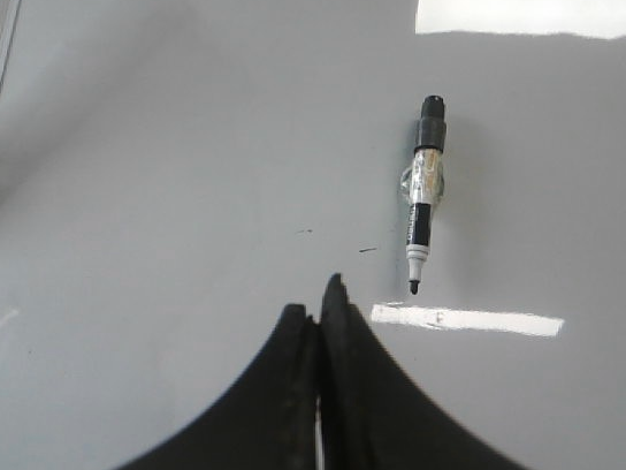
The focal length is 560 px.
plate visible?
No.
I'd like the distance from the camera to the marker.
Roughly 36cm.
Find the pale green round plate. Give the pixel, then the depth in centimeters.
I can't spot any pale green round plate.
how far is the spot at <193, 318> from the spot at <417, 283> in real life
Roughly 15cm.
Check if the spot at <380, 365> is closer to camera than the spot at <307, 254>.
Yes.
